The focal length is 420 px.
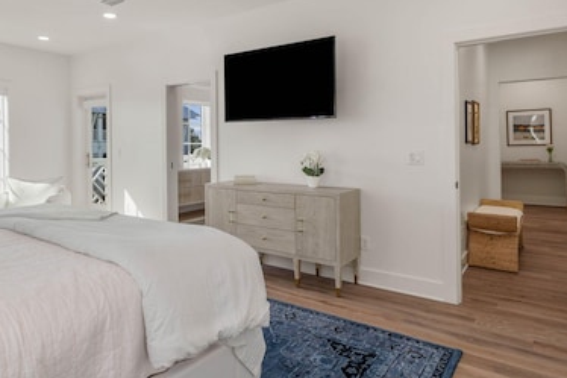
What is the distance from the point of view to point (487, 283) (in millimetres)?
4005

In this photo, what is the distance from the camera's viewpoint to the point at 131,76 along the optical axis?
5.09m

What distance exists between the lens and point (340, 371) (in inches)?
96.5

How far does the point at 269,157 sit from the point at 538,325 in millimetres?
2400

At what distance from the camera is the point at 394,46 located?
11.5 feet

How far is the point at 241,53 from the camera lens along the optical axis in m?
3.93

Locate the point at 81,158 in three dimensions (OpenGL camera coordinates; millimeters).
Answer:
(-3043, 452, -5851)

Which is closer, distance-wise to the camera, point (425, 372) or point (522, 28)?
point (425, 372)

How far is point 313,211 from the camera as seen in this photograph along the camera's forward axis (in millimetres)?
3541

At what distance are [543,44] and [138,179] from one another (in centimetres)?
625

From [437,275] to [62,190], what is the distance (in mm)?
4072

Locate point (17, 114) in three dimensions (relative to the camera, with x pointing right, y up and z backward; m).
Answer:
(-3.63, 1.00, -5.13)

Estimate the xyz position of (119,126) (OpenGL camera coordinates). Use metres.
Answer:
(-2.22, 0.84, -5.28)

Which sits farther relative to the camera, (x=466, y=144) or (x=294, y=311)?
(x=466, y=144)

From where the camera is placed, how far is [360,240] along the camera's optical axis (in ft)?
12.5

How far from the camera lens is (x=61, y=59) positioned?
563 centimetres

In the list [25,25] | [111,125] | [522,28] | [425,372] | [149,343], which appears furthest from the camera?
[111,125]

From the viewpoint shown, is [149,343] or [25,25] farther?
[25,25]

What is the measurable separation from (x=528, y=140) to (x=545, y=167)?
55cm

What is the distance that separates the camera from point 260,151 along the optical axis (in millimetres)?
4237

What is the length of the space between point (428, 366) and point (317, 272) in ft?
5.10

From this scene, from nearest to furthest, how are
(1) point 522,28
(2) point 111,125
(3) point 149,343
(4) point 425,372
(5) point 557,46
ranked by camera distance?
(3) point 149,343
(4) point 425,372
(1) point 522,28
(2) point 111,125
(5) point 557,46

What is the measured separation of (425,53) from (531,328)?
2.03 metres
